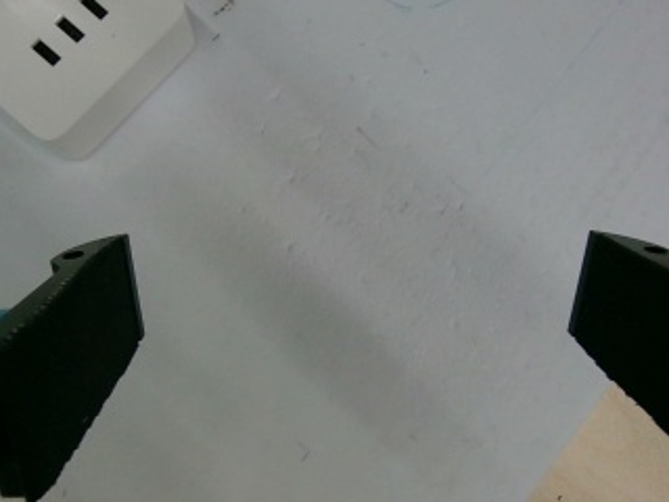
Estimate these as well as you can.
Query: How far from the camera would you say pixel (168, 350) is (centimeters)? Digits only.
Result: 20.7
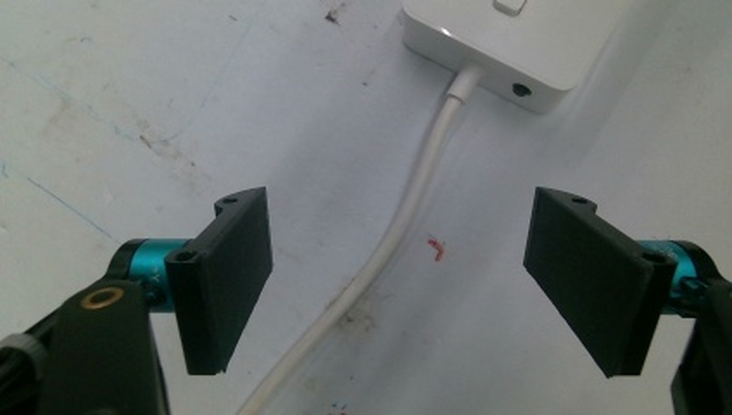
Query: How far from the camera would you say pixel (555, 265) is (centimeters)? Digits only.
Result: 10.0
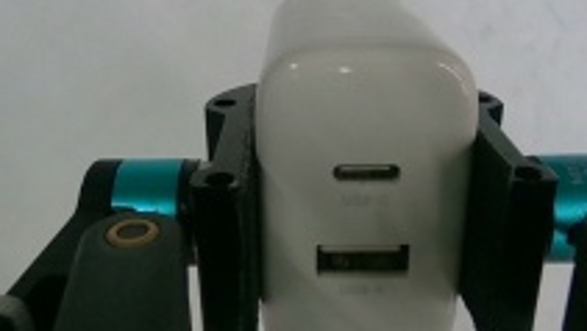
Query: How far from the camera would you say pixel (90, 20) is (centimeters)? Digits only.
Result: 22.6
